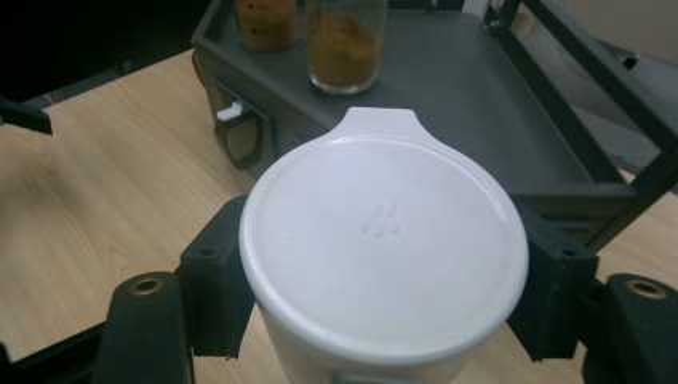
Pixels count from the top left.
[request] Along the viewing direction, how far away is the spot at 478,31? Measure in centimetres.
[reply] 41.7 centimetres
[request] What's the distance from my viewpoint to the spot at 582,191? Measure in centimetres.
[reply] 21.8 centimetres
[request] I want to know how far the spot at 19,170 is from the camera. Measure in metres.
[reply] 0.440 metres
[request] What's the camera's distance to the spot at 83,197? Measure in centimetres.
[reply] 41.3 centimetres
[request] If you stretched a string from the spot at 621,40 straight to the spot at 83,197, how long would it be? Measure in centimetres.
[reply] 167.9 centimetres
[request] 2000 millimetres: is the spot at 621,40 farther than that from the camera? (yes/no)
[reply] no
